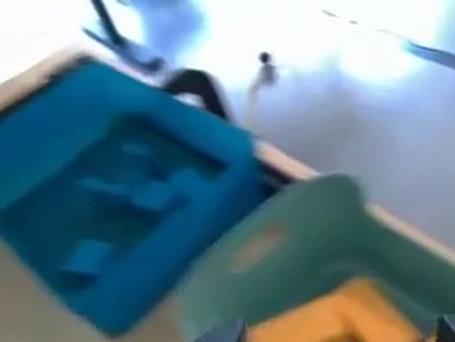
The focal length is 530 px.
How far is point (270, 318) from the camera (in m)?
0.38
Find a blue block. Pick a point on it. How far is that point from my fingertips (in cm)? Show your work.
Where the fingertips would meet: pixel (348, 338), depth ≈ 10.9 cm
Blue block: pixel (92, 254), depth ≈ 41.3 cm
Forward = object depth − fingertip depth = 41.3 − 10.9 = 30.4 cm
Right of the fingertips ≈ -17.0 cm
Down from the fingertips ≈ -1.4 cm
Total distance = √(forward² + right² + down²) = √(30.4² + (-17.0)² + (-1.4)²) = 34.9 cm
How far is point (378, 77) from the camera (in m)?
1.98
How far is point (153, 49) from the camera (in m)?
2.44
